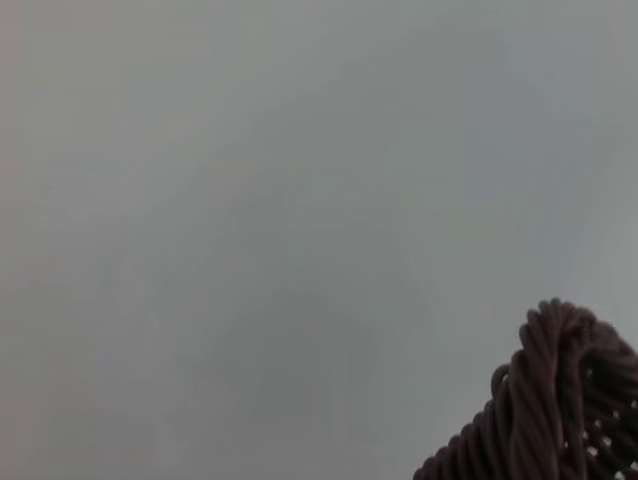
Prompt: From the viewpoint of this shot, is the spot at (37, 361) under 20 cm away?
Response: No

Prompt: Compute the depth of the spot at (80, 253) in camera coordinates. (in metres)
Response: The z-distance from the camera to the spot at (80, 253) is 0.382 m.

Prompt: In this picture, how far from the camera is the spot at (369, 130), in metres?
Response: The estimated depth of the spot at (369, 130) from the camera is 0.405 m.

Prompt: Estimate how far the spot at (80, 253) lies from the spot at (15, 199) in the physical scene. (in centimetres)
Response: The vector from the spot at (15, 199) to the spot at (80, 253) has a length of 4.0 cm.

